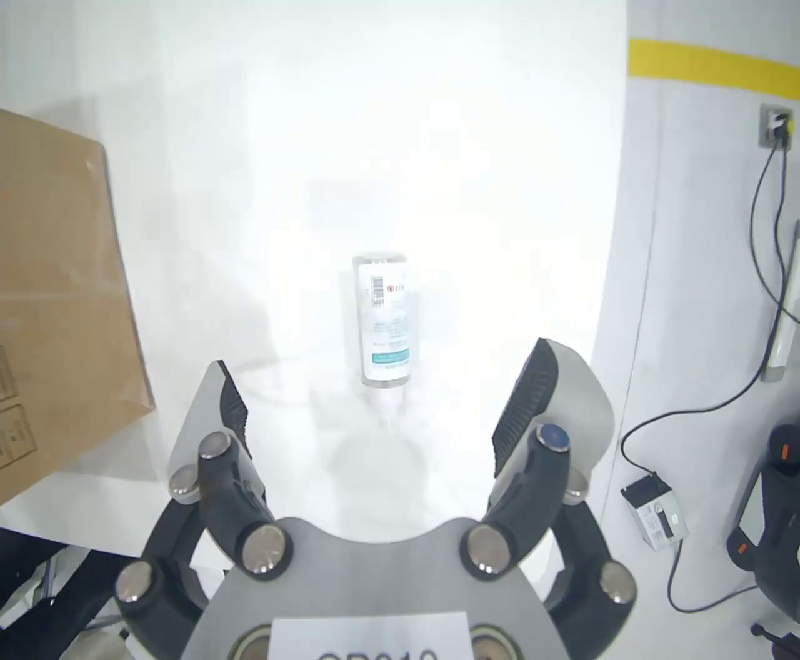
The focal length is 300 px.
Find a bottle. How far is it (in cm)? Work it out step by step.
Position in the image: (381, 318)
Opposite edges: (359, 339), (408, 335)
Size in pixels = sqrt((408 - 359)**2 + (339 - 335)**2) = 49 px
Actual size ~ 3.6 cm
Depth = focal length * actual size / size in pixels = 300 * 3.6 / 49 = 22.0 cm
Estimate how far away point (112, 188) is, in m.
0.235
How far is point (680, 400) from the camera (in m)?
0.914
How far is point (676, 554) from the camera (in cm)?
101.9
